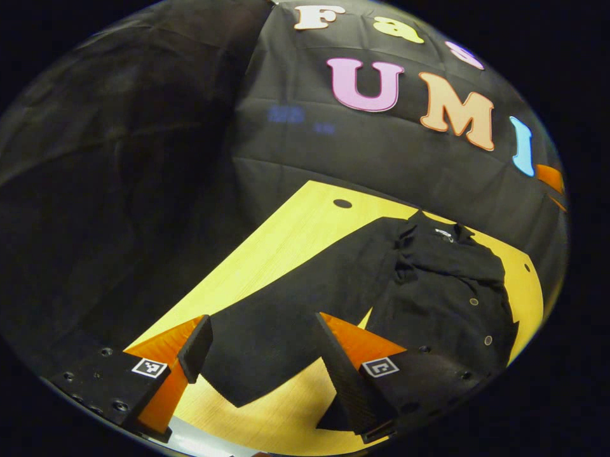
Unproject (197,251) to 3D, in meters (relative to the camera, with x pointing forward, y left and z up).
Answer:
(0.680, 0.406, -0.099)

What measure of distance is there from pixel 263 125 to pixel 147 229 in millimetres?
652

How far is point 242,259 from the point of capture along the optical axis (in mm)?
277

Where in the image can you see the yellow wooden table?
(277,247)

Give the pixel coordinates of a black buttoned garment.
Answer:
[443,298]

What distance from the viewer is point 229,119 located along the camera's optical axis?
67.1 centimetres

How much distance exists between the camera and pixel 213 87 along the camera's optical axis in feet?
1.558

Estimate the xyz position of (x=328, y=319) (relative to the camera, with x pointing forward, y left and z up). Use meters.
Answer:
(0.127, -0.019, -0.071)

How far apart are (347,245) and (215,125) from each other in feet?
2.148

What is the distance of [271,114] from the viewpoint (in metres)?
0.715

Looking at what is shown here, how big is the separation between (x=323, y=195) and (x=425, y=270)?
0.353m

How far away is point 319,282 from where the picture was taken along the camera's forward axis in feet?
0.851

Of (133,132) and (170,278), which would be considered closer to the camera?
(133,132)

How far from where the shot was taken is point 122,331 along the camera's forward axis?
294 millimetres

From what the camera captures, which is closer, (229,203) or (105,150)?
(105,150)

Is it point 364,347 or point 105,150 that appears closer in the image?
point 364,347

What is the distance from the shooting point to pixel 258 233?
344 mm

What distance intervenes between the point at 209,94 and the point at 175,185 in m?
0.381

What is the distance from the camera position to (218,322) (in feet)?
0.581
